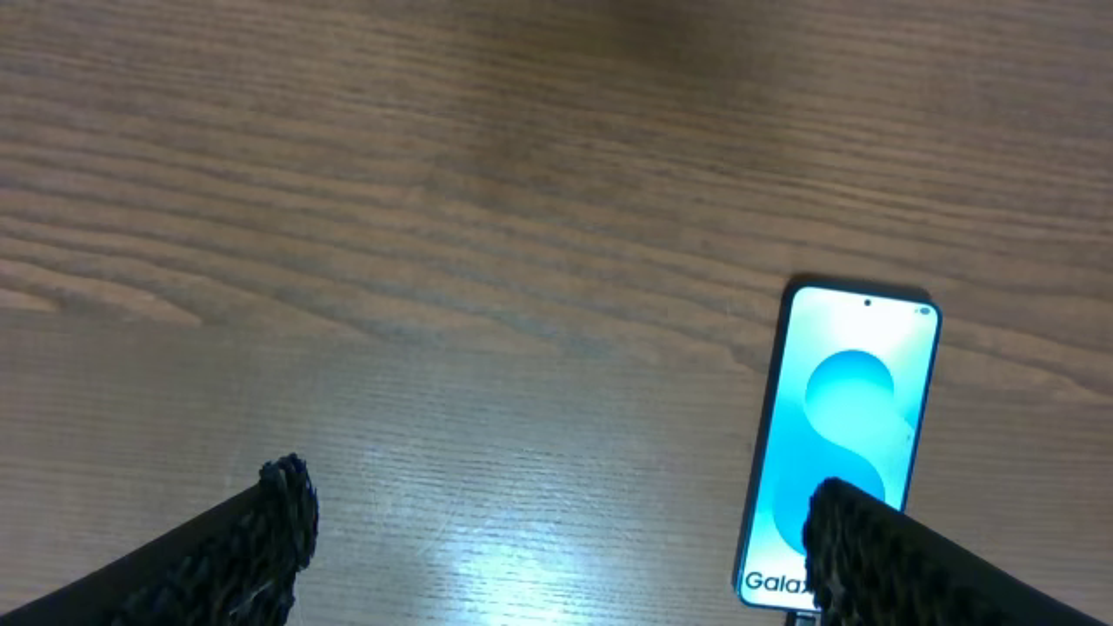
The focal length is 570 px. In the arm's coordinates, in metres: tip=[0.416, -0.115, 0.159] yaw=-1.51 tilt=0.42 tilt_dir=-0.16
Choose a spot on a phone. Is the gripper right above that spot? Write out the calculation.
Phone: pixel (856, 345)
Going straight down, the gripper lands at: (523, 368)
Error right in the picture ≈ 0.153 m
Error up in the picture ≈ 0.013 m
Picture right, in the arm's axes = (cos(yaw), sin(yaw)) = (cos(-1.51), sin(-1.51)) = (0.061, -0.998)
Picture up, in the arm's axes = (-sin(yaw), cos(yaw)) = (0.998, 0.061)
Move = error right × picture right + error up × picture up = 0.153 × (0.061, -0.998) + 0.013 × (0.998, 0.061) = (0.022, -0.152) m
New position = tip + move = (0.416, -0.115) + (0.022, -0.152) = (0.438, -0.267) m
Distance to move = √(0.022² + (-0.152)²) = 0.154 m
Lined up (within 0.02 m)? 0.154 ≥ 0.02, so no
